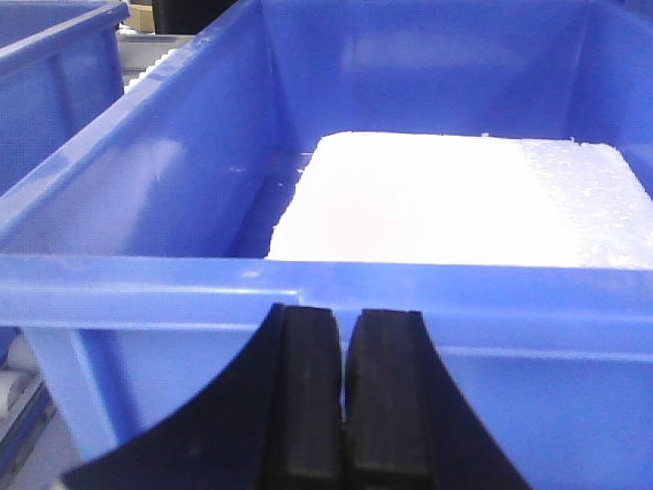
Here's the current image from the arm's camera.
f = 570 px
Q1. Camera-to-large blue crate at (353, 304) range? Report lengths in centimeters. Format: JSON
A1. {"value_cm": 14.5}

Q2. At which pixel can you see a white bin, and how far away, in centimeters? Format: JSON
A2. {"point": null, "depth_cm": null}

